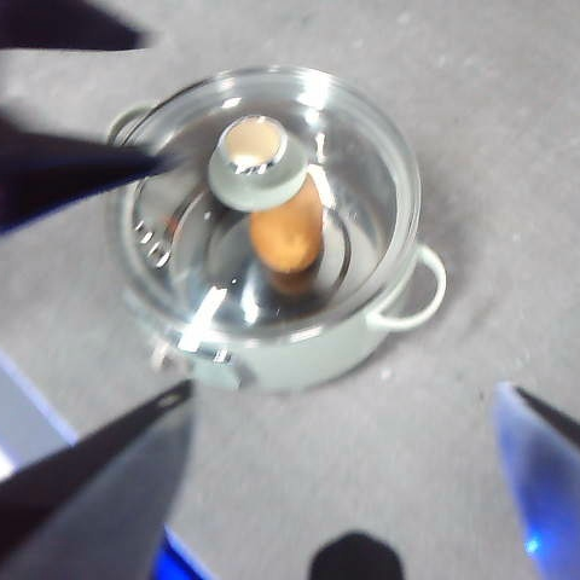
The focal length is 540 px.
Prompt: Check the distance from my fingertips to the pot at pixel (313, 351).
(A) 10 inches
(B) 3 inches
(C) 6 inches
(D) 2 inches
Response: (A)

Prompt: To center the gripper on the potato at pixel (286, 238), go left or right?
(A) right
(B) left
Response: (B)

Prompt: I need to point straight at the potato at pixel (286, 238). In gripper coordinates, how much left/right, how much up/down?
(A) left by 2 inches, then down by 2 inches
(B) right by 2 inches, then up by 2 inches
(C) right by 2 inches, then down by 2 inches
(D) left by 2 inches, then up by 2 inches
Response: (A)

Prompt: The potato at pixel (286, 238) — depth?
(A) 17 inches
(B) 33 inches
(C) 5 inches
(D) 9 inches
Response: (A)

